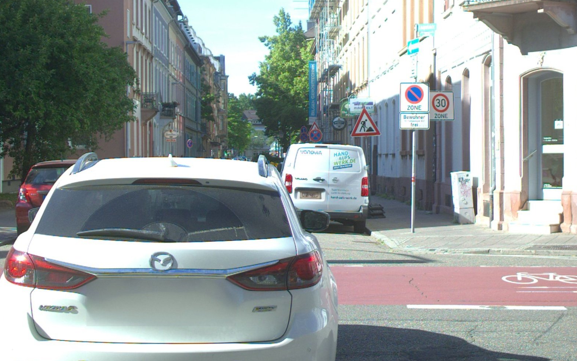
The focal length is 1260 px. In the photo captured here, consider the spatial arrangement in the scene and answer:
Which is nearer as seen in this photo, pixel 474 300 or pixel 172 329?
pixel 172 329

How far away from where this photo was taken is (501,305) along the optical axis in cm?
1231

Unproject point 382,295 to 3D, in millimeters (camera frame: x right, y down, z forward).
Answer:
(972, 1179, 13098)

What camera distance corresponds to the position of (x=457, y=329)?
35.3 feet

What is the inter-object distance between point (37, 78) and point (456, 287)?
23413mm

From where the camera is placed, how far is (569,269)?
16282mm

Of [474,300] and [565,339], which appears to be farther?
[474,300]

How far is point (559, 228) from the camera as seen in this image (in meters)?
23.0

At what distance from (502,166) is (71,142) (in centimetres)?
2189

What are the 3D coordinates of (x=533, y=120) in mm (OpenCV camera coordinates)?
(4655, -1129, 24014)

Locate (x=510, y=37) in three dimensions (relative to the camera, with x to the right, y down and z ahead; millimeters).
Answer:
(4258, -2721, 24242)

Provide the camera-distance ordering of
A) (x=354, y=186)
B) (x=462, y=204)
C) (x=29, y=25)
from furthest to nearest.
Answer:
(x=29, y=25) → (x=462, y=204) → (x=354, y=186)

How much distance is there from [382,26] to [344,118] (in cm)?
1395

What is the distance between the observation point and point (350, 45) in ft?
246

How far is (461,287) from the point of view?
543 inches

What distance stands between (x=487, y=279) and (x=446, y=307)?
2.54 meters

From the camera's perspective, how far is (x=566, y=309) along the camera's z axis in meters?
12.0

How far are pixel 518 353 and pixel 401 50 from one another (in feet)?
122

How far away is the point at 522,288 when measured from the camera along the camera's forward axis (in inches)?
538

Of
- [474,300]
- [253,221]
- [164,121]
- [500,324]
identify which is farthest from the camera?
[164,121]

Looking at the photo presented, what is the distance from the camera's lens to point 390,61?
50.5 m

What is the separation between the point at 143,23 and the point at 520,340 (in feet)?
188

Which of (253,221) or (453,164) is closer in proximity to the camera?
(253,221)
